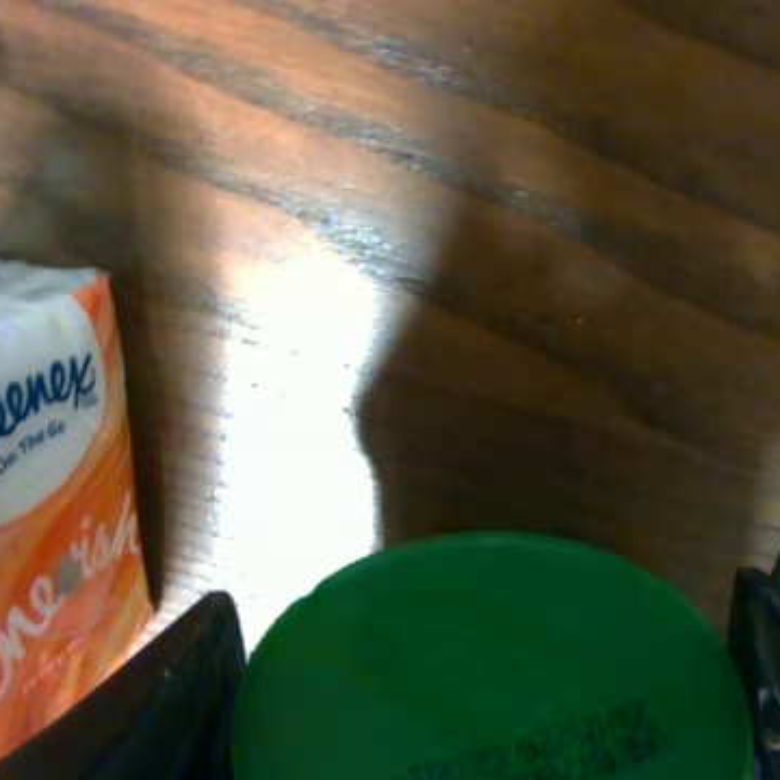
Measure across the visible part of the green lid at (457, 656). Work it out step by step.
True size ≈ 5.6 cm
Edge pixels: (254, 656), (726, 656)
Apparent size = 726 − 254 = 472 px
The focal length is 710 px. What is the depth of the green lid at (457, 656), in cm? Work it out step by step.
Depth = focal length × true size / apparent size = 710 × 5.6 / 472 = 8.4 cm
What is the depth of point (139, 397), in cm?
12.0
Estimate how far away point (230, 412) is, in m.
0.119
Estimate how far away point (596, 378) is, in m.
0.108
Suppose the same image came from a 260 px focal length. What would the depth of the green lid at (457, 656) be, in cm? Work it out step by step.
Depth = focal length × true size / apparent size = 260 × 5.6 / 472 = 3.1 cm
